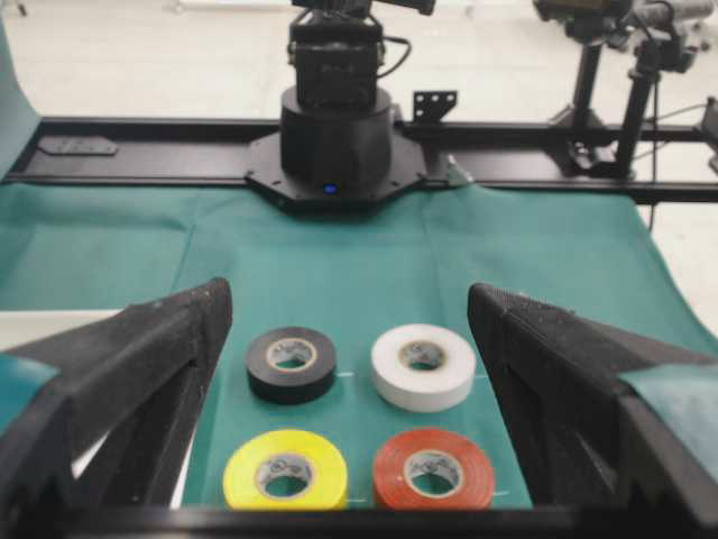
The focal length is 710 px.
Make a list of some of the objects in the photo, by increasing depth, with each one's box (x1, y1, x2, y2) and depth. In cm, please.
red tape roll: [374, 428, 495, 510], 43.5 cm
yellow tape roll: [223, 430, 348, 510], 44.6 cm
black tape roll: [246, 327, 335, 404], 54.6 cm
white tape roll: [371, 325, 476, 412], 54.7 cm

